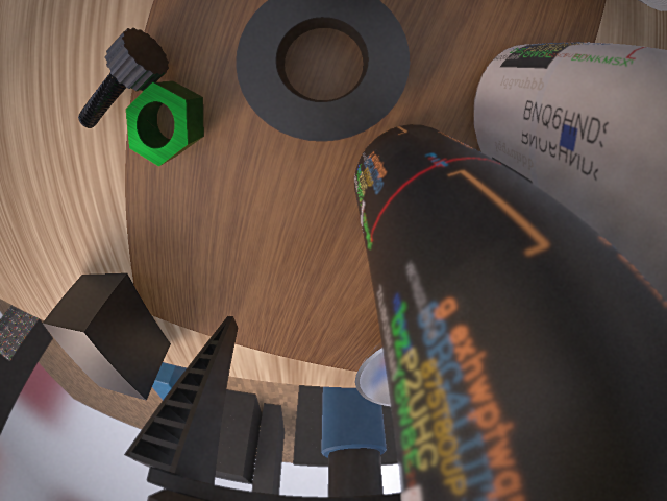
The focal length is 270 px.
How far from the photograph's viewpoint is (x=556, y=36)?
7.3cm

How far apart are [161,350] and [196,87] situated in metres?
0.19

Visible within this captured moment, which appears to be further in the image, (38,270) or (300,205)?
(38,270)

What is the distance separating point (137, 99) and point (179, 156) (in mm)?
37

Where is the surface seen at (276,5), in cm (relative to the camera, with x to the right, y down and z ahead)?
(-1.9, -8.3, 6.6)

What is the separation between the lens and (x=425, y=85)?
9.7cm

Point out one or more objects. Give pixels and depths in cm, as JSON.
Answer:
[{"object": "nut", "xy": [148, 126], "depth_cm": 9.7}, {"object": "block", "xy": [109, 333], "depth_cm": 12.9}, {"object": "bolt", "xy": [130, 69], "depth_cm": 6.7}, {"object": "can", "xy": [508, 333], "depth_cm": 2.4}]

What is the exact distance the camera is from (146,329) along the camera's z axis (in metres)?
0.17

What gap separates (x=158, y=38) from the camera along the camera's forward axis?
8.0 cm

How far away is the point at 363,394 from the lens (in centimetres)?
18.1

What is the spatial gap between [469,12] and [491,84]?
0.04 metres

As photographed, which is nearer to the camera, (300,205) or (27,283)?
(300,205)

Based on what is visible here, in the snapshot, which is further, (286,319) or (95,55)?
(286,319)

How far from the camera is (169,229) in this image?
5.33 inches

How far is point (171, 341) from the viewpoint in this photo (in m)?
0.19

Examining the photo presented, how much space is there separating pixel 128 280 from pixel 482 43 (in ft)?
0.81

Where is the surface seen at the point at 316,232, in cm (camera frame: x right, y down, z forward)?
(-0.9, -0.9, 13.8)

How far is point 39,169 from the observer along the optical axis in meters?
0.11
